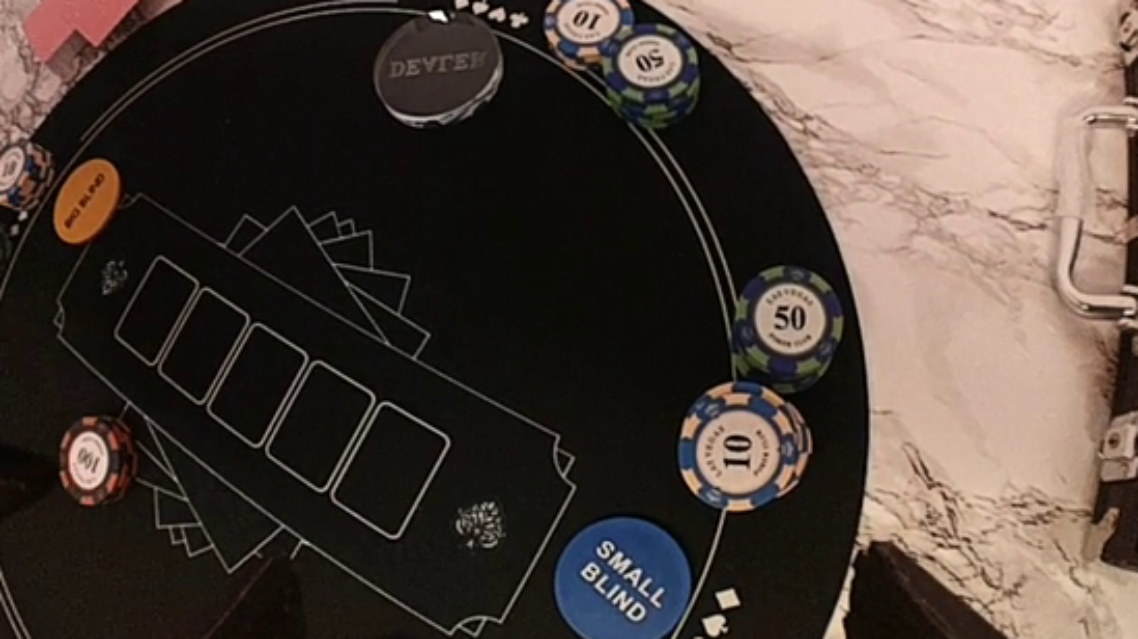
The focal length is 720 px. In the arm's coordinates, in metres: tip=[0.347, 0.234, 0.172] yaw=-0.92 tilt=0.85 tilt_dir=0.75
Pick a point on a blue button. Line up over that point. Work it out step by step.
Blue button: pixel (622, 573)
Where the gripper would land: (623, 552)
Offset right in the picture ≈ 0.000 m
Offset up in the picture ≈ -0.008 m
Picture right, in the arm's axes = (cos(yaw), sin(yaw)) = (cos(-0.92), sin(-0.92)) = (0.606, -0.796)
Picture up, in the arm's axes = (-sin(yaw), cos(yaw)) = (0.796, 0.606)
Move = offset right × picture right + offset up × picture up = 0.000 × (0.606, -0.796) + (-0.008) × (0.796, 0.606) = (-0.006, -0.005) m
New position = tip + move = (0.347, 0.234) + (-0.006, -0.005) = (0.341, 0.229) m
Length of the move = √((-0.006)² + (-0.005)²) = 0.008 m
Lined up before moving (within 0.02 m)? 0.008 < 0.02, so yes
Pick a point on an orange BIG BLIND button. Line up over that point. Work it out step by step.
Orange BIG BLIND button: pixel (88, 196)
Where the gripper would land: (623, 552)
Offset right in the picture ≈ -0.276 m
Offset up in the picture ≈ 0.159 m
Picture right, in the arm's axes = (cos(yaw), sin(yaw)) = (cos(-0.92), sin(-0.92)) = (0.606, -0.796)
Picture up, in the arm's axes = (-sin(yaw), cos(yaw)) = (0.796, 0.606)
Move = offset right × picture right + offset up × picture up = -0.276 × (0.606, -0.796) + 0.159 × (0.796, 0.606) = (-0.041, 0.316) m
New position = tip + move = (0.347, 0.234) + (-0.041, 0.316) = (0.306, 0.550) m
Length of the move = √((-0.041)² + 0.316²) = 0.319 m
Lined up before moving (within 0.02 m)? 0.319 ≥ 0.02, so no
